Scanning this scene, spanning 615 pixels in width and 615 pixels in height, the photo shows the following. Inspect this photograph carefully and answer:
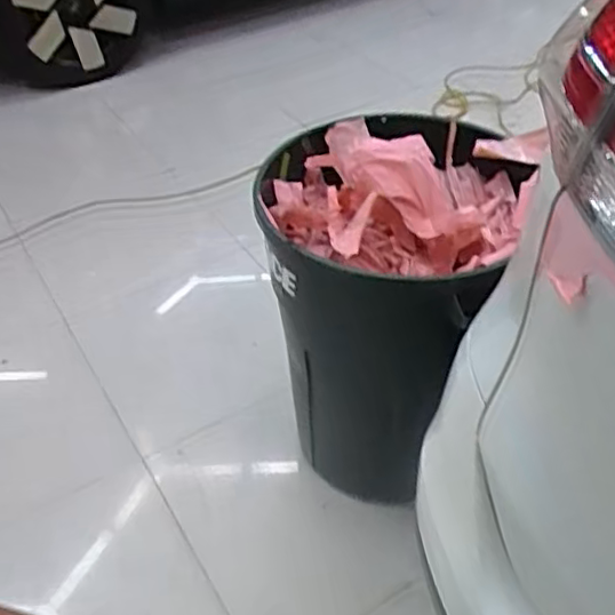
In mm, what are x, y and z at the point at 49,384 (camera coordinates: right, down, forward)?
(-714, 214, 2007)

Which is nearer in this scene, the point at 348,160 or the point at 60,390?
the point at 348,160

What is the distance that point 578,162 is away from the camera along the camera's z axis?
60.2 centimetres

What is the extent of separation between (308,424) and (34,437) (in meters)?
0.77

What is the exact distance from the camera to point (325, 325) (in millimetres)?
1313

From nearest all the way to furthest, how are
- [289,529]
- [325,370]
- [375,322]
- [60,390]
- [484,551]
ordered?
1. [484,551]
2. [375,322]
3. [325,370]
4. [289,529]
5. [60,390]

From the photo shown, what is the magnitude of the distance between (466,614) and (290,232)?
73.7 cm

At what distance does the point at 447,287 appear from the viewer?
1131mm

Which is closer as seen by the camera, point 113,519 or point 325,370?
point 325,370

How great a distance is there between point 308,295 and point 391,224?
194 millimetres

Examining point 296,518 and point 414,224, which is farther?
point 296,518

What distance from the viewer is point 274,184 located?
1420mm

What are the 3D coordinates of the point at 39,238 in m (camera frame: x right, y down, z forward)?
(-1.022, -0.264, 2.759)

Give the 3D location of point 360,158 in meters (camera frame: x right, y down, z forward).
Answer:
(0.095, -0.266, 1.285)

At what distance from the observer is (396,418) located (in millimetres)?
1446

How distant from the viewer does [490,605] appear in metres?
0.83

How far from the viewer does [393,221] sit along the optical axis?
4.167 ft

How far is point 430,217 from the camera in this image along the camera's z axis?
1267mm

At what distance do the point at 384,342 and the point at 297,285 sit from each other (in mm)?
191

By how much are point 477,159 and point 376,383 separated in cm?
47.2

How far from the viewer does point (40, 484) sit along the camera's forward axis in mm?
1817

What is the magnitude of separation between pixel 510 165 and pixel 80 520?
1309mm

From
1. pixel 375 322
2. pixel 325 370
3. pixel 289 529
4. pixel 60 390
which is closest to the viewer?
pixel 375 322
